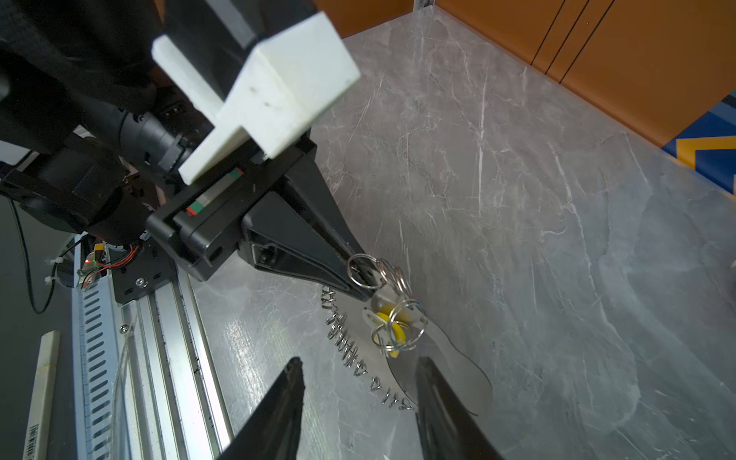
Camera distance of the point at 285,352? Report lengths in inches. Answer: 11.6 in
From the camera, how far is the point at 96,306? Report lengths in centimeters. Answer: 32.5 cm
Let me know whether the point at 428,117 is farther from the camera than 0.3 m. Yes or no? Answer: yes
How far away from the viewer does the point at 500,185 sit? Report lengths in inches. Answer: 15.5 in
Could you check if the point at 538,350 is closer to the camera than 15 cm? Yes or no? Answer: no
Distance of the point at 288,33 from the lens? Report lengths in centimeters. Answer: 6.5 cm
